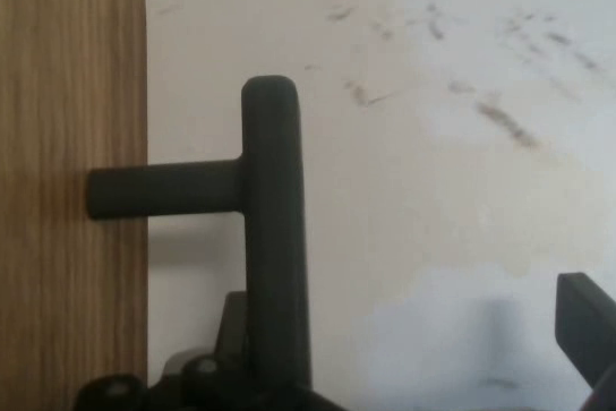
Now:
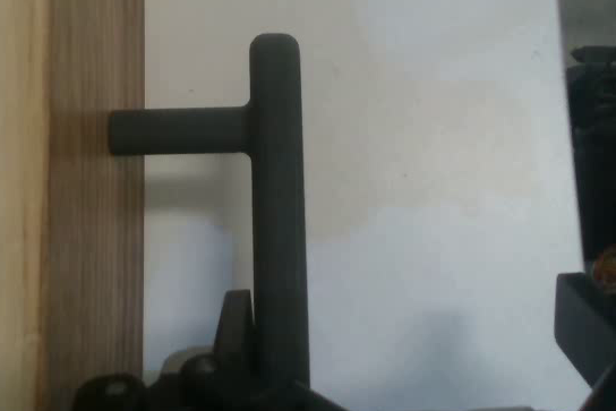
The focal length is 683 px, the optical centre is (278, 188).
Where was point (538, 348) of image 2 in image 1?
out of view
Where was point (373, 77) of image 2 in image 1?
out of view
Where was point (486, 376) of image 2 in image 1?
out of view
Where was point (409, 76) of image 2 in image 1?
out of view
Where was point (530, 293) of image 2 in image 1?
out of view
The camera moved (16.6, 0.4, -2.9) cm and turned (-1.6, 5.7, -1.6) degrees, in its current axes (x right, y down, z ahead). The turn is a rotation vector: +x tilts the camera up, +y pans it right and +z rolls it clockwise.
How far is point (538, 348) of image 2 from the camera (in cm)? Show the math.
In image 1: out of view, so can't triangulate
Depth ≈ 25.3 cm
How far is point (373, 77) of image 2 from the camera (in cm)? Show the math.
In image 1: out of view, so can't triangulate
Depth ≈ 26.8 cm
